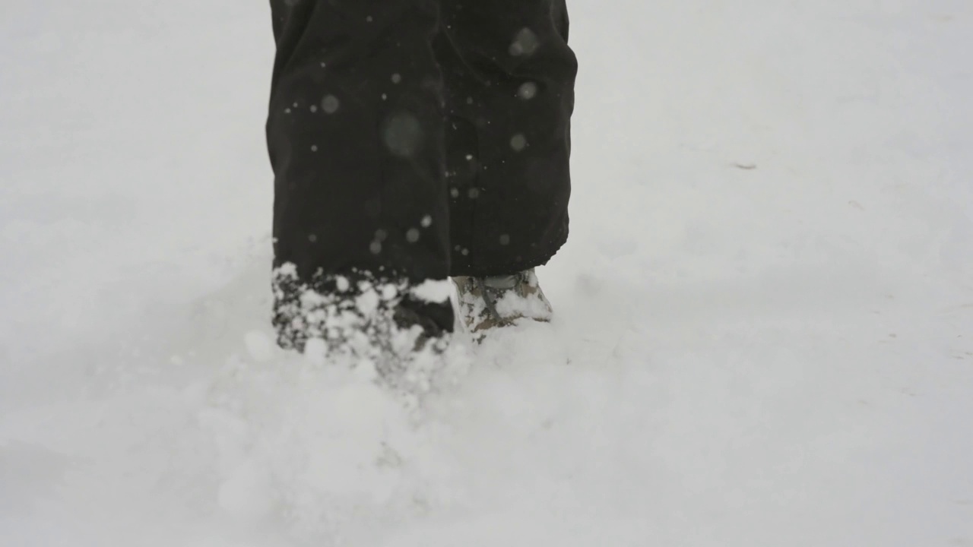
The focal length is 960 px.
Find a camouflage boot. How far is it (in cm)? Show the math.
Location: (501, 301)
Edge pixels: (459, 301), (547, 298)
Apparent span = √((547 - 459)² + (301 - 298)²) = 88 px
Actual span ≈ 11.5 cm
Depth = focal length × actual span / apparent span = 960 × 11.5 / 88 = 125.5 cm
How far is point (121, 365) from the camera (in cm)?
116.2
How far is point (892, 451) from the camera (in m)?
1.048
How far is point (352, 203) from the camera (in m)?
0.994
